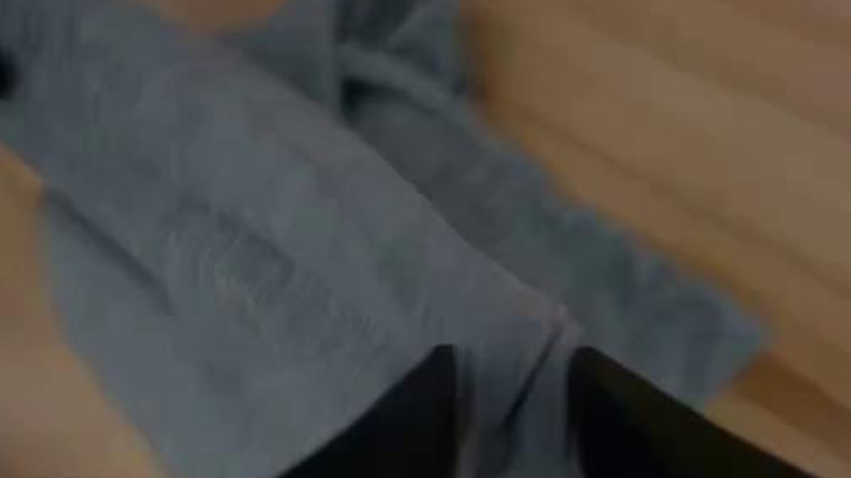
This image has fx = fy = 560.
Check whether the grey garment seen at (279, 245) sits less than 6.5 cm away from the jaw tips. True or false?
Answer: False.
